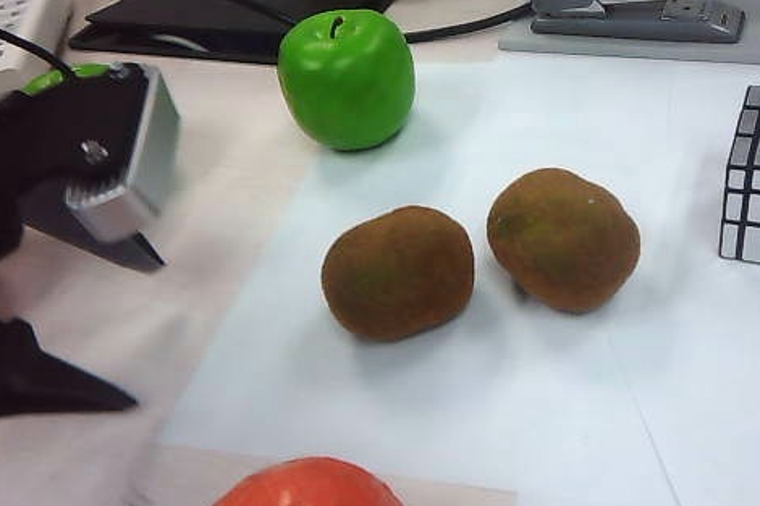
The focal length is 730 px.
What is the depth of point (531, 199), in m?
0.33
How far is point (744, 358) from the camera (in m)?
0.31
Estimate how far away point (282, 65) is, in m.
0.42
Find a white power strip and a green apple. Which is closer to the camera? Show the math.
White power strip: at (29, 5), depth ≈ 59.5 cm
Green apple: at (346, 60), depth ≈ 40.5 cm
Compare the depths: 40.5 < 59.5
Closer: green apple
